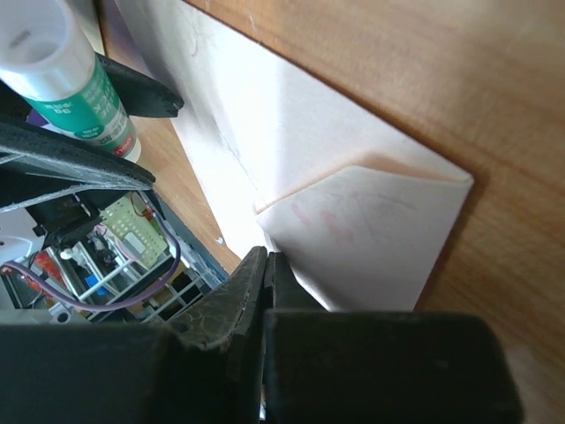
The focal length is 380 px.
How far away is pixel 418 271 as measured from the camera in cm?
7.2

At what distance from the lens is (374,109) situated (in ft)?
0.175

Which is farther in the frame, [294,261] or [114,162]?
[294,261]

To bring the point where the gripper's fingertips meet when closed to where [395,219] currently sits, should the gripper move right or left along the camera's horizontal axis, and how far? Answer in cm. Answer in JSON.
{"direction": "right", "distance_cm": 2.6}

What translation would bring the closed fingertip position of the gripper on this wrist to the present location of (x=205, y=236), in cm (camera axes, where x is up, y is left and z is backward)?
(-0.4, 6.3, -18.6)

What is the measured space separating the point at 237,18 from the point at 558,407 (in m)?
0.088

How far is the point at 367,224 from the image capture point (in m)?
0.076

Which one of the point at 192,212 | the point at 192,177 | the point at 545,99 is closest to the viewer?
the point at 545,99

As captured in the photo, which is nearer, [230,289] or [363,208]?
[363,208]

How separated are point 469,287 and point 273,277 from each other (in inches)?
2.31

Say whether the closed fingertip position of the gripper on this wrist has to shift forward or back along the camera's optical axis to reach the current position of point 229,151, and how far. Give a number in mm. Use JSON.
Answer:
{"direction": "back", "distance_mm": 33}

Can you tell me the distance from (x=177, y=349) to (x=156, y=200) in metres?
0.479

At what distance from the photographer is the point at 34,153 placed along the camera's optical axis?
4.01 inches

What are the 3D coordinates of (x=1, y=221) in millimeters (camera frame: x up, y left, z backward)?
(-11, 331, -443)

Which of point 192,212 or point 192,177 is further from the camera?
point 192,212

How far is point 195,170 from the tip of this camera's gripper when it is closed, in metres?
0.057

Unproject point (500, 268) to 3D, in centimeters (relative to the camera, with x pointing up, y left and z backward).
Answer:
(-0.8, -3.1, -5.4)

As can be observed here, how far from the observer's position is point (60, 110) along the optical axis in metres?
0.087

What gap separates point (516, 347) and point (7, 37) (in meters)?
0.108

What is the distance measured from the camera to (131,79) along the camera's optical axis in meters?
0.112

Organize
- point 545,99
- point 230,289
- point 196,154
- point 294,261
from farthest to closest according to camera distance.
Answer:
1. point 196,154
2. point 294,261
3. point 230,289
4. point 545,99

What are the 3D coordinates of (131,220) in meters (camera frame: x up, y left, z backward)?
(-0.020, 0.364, -0.915)

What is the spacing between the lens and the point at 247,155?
10.4cm

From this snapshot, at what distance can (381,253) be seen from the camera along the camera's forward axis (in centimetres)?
7.9

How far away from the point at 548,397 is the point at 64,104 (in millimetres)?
113

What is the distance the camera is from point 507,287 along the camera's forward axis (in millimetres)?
56

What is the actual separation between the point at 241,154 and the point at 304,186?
0.029 meters
